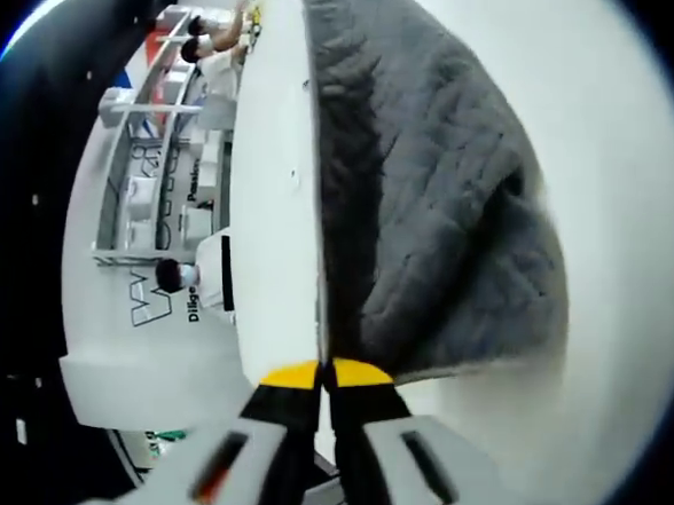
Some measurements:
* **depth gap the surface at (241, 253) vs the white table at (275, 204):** 10.6 inches
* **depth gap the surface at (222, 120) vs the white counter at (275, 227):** 56.5 inches
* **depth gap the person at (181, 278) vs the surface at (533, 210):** 59.9 inches
